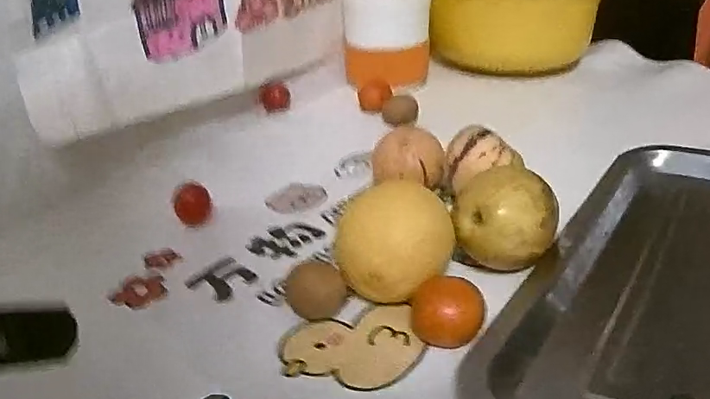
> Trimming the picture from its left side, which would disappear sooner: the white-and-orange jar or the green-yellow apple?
The white-and-orange jar
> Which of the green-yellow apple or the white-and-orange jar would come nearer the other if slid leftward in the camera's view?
The green-yellow apple
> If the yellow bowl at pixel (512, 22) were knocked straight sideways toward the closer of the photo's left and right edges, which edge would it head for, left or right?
Right
